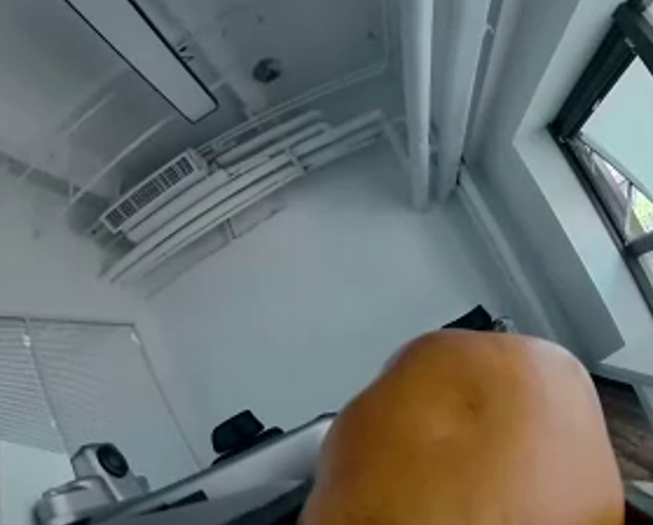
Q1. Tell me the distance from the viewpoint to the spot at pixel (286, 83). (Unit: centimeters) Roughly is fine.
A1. The distance from the camera to the spot at pixel (286, 83) is 284 cm.

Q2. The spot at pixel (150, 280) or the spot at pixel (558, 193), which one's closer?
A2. Of the spot at pixel (558, 193) and the spot at pixel (150, 280), the lower depth value goes to the spot at pixel (558, 193).

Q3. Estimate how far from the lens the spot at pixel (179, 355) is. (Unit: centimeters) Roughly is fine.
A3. The scene depth at the spot at pixel (179, 355) is 335 cm.

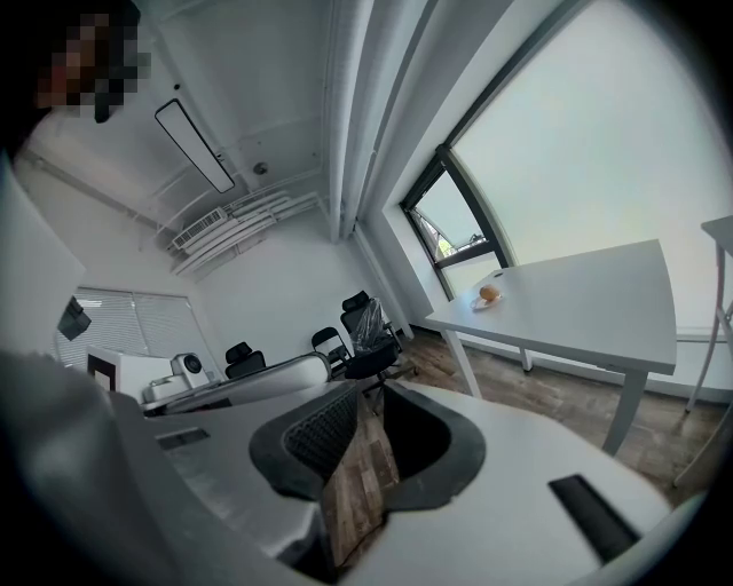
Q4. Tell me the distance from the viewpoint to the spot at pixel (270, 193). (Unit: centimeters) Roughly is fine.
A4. The distance from the camera to the spot at pixel (270, 193) is 239 cm.

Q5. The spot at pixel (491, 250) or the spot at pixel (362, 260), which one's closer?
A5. Of the spot at pixel (362, 260) and the spot at pixel (491, 250), the lower depth value goes to the spot at pixel (491, 250).

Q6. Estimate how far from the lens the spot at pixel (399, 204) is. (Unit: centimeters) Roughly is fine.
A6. The scene depth at the spot at pixel (399, 204) is 202 cm.

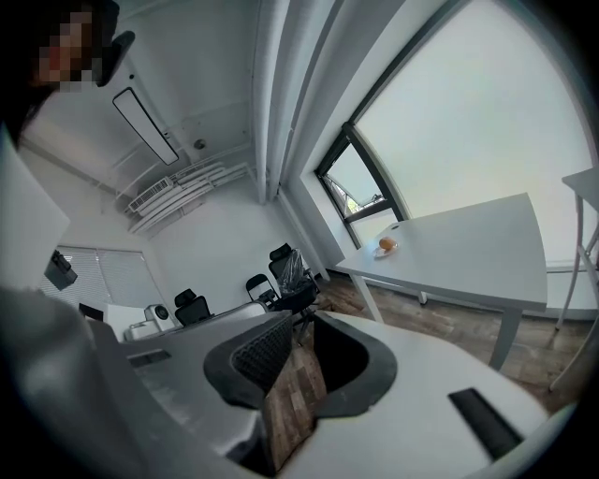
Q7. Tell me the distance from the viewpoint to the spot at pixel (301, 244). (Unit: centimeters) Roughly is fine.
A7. The distance from the camera to the spot at pixel (301, 244) is 295 cm.

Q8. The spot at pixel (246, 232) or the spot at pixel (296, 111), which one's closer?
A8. Of the spot at pixel (296, 111) and the spot at pixel (246, 232), the lower depth value goes to the spot at pixel (296, 111).

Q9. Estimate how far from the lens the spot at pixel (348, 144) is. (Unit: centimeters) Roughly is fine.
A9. The scene depth at the spot at pixel (348, 144) is 131 cm.

